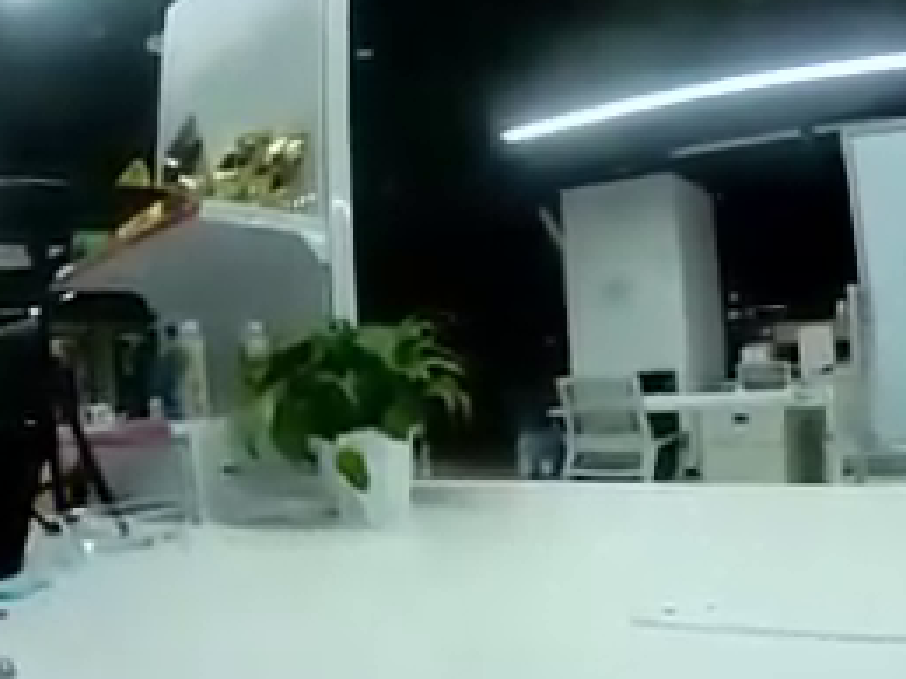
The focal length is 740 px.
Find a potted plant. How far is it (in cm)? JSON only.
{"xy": [348, 390], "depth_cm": 100.8}
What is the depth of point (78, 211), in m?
1.099
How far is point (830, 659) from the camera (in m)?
0.449
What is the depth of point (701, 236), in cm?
608.0
